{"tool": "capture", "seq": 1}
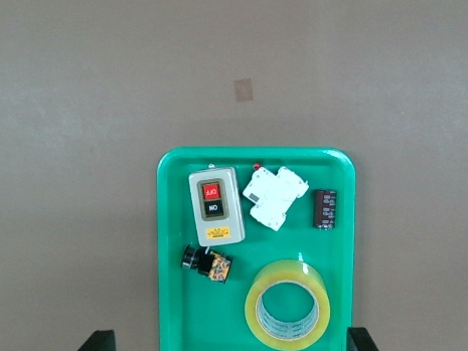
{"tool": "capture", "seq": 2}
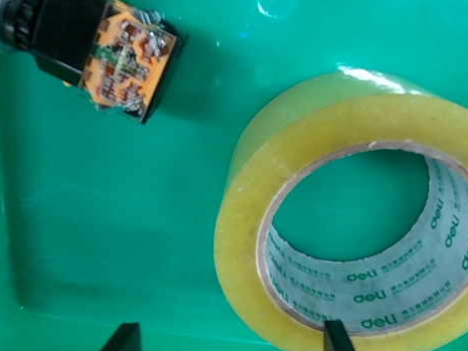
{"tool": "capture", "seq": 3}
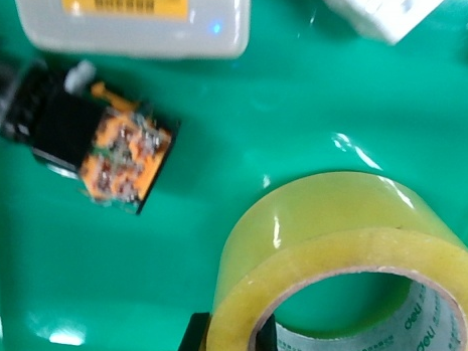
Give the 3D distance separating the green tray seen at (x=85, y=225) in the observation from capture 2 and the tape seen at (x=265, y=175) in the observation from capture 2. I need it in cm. approximately 10.6 centimetres
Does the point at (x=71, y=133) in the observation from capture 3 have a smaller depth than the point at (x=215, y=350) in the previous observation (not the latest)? yep
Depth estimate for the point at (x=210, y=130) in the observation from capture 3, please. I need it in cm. approximately 16.0 centimetres
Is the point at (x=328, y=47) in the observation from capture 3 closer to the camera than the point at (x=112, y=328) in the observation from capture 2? yep
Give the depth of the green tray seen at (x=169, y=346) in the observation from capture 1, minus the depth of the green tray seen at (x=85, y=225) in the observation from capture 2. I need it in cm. 36.0 centimetres
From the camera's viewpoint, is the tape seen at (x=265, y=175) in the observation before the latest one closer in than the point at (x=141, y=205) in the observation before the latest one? yep
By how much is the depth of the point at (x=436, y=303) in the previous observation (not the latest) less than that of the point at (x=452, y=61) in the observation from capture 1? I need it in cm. 35.0 centimetres
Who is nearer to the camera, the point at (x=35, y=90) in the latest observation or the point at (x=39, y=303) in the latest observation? the point at (x=35, y=90) in the latest observation
